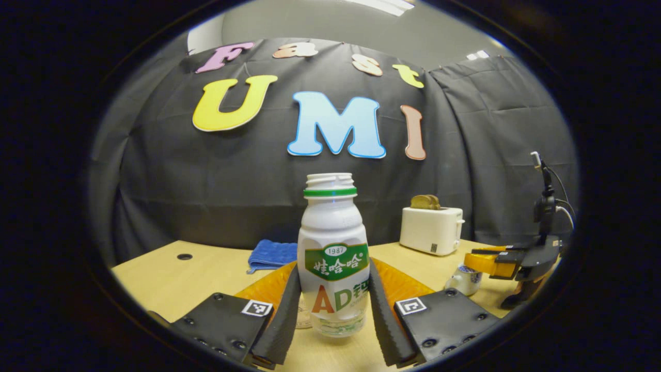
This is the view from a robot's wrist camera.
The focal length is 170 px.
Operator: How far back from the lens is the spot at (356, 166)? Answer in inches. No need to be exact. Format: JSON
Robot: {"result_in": 24}
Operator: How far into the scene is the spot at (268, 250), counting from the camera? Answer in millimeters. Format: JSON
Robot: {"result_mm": 469}
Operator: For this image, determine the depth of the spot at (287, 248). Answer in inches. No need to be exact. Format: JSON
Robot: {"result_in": 20}
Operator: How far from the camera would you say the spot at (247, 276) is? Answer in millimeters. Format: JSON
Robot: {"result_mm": 343}
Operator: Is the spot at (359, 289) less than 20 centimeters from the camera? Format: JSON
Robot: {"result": true}
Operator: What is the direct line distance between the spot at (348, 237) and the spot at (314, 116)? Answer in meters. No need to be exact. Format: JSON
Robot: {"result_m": 0.59}
